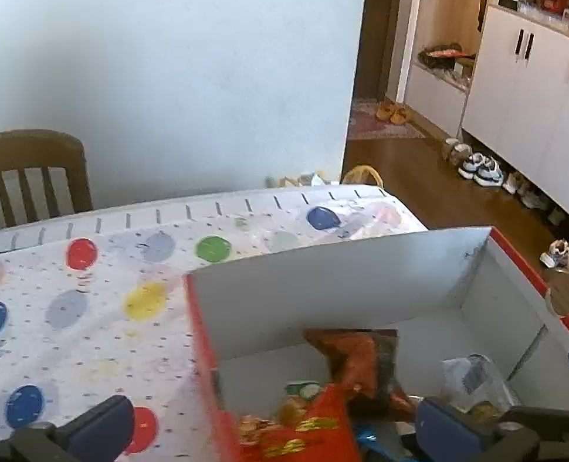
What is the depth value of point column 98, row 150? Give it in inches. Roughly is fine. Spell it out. Forty-three inches.
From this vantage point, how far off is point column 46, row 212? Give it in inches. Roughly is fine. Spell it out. Thirty-one inches.
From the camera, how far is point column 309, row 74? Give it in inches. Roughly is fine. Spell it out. Forty-six inches.
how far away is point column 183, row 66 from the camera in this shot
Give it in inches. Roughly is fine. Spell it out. Forty-one inches.
